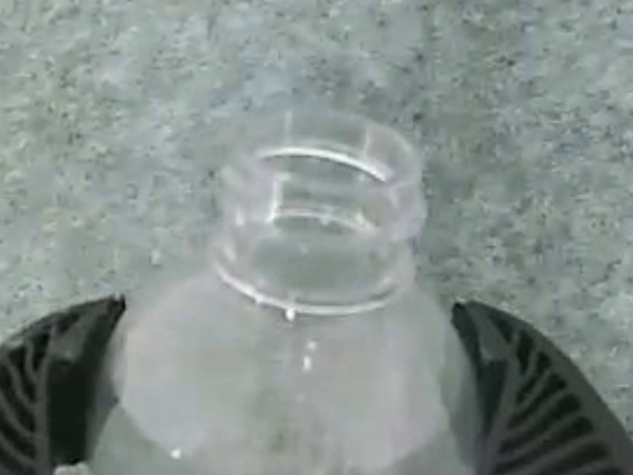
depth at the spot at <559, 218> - 21.4 cm
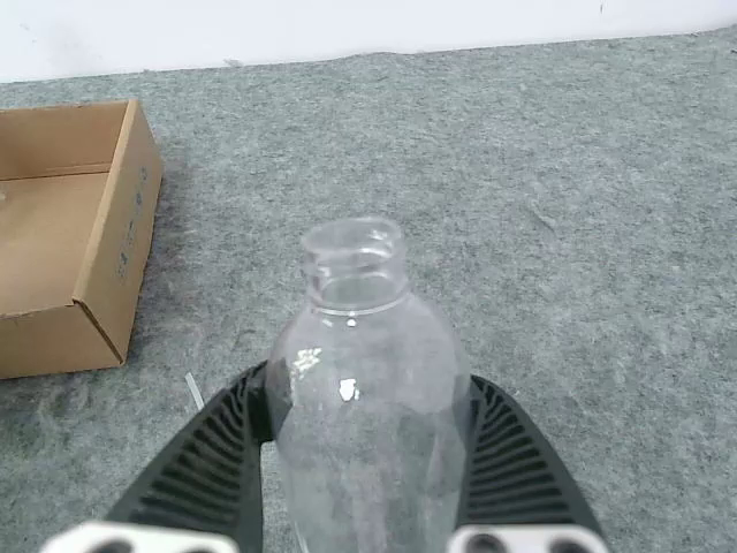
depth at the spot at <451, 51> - 48.8 cm
